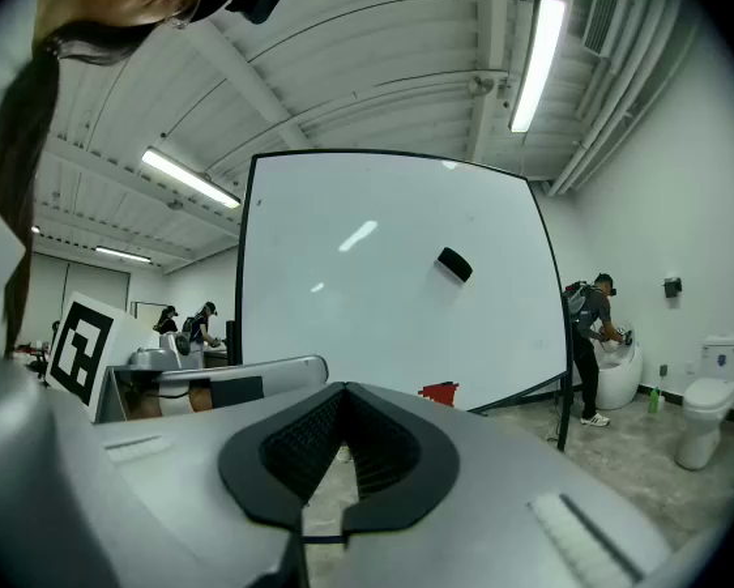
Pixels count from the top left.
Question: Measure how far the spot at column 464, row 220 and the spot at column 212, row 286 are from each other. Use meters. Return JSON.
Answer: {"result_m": 4.315}

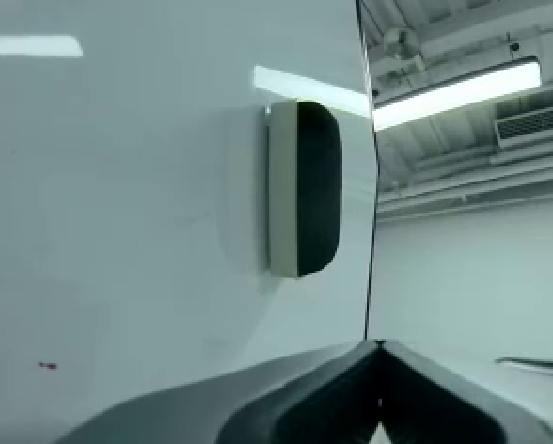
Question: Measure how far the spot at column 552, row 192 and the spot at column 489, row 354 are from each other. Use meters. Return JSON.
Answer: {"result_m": 1.396}

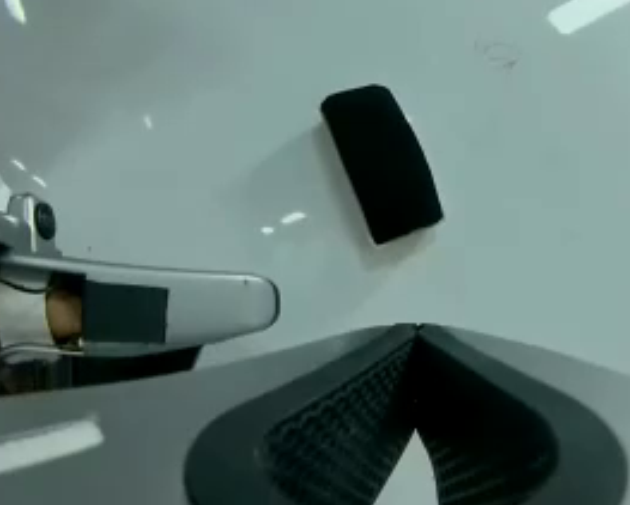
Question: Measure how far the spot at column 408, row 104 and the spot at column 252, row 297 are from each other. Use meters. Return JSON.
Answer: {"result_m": 0.199}

